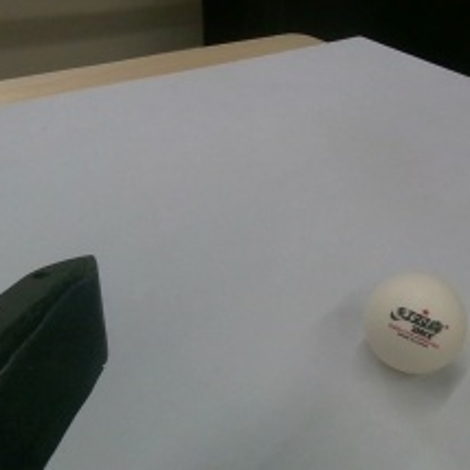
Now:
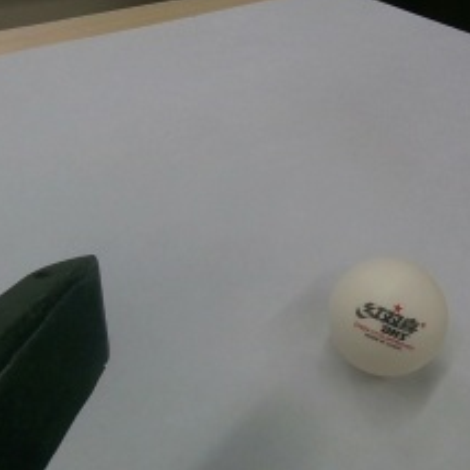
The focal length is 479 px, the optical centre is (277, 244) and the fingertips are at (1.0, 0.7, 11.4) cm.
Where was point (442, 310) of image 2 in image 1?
[463, 318]
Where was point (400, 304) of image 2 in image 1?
[428, 308]
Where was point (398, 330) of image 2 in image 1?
[426, 330]
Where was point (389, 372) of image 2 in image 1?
[417, 369]
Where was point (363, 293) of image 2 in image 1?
[396, 299]
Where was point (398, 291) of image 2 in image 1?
[426, 297]
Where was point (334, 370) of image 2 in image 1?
[368, 368]
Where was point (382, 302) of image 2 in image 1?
[412, 306]
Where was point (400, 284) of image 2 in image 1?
[428, 292]
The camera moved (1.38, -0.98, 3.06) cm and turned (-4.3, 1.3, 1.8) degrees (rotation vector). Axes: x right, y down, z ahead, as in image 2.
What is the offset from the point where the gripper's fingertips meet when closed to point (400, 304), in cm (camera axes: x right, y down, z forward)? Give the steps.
Same point in image 1: (428, 308)
Lens distortion: small
With the camera's turn undone = (428, 308) rotated by (4.3, -1.3, -1.8) degrees = (417, 267)
Parallax in y = 267 - 304 = -37 px
Pixels from centre = 267 - 244 = 23 px
Depth = (focal length * move down - pixels from centre * move ahead) / parallax = (479 * (-0.98) - 23 * 3.06) / (-37) = (-469.42 - 70.38) / (-37) = -539.8 / (-37) = 14.6 cm
Right of the camera = (x - centre x) * depth / focal length = (400 - 277) * 14.6 / 479 = 3.7 cm
Down from the camera = (y - centre y) * depth / focal length = (304 - 244) * 14.6 / 479 = 1.8 cm
From the fingertips = (right, down, depth) - fingertips = (3.7, 1.8, 14.6) - (1.0, 0.7, 11.4) = (2.7, 1.1, 3.2) cm
Would the fingertips close on that exact spot? no
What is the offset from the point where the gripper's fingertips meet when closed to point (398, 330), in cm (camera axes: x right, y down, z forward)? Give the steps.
Same point in image 1: (426, 330)
Lens distortion: small
With the camera's turn undone = (426, 330) rotated by (4.3, -1.3, -1.8) degrees = (415, 288)
Parallax in y = 288 - 330 = -42 px
Pixels from centre = 288 - 244 = 44 px
Depth = (focal length * move down - pixels from centre * move ahead) / parallax = (479 * (-0.98) - 44 * 3.06) / (-42) = (-469.42 - 134.64) / (-42) = -604.06 / (-42) = 14.4 cm
Right of the camera = (x - centre x) * depth / focal length = (398 - 277) * 14.4 / 479 = 3.6 cm
Down from the camera = (y - centre y) * depth / focal length = (330 - 244) * 14.4 / 479 = 2.6 cm
From the fingertips = (right, down, depth) - fingertips = (3.6, 2.6, 14.4) - (1.0, 0.7, 11.4) = (2.6, 1.9, 3.0) cm
Would the fingertips close on that exact spot? no
